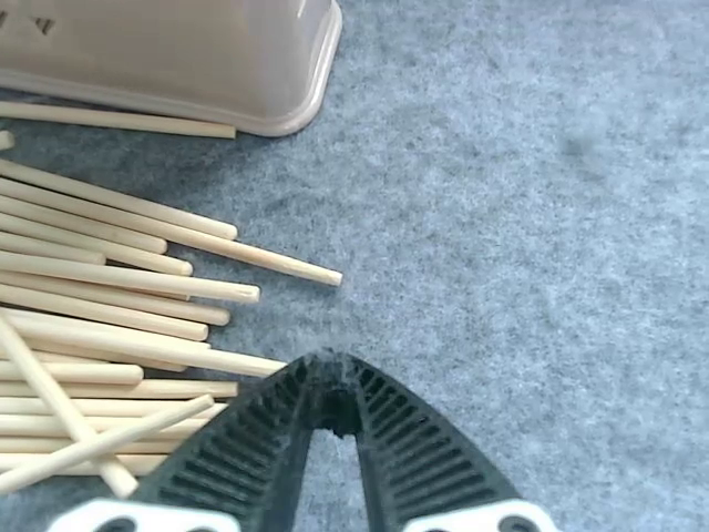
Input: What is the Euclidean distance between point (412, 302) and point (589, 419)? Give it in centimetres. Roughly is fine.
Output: 7
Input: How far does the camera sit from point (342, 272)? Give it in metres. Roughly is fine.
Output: 0.17
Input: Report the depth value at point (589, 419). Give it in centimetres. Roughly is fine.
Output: 15
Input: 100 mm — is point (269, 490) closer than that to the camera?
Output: yes
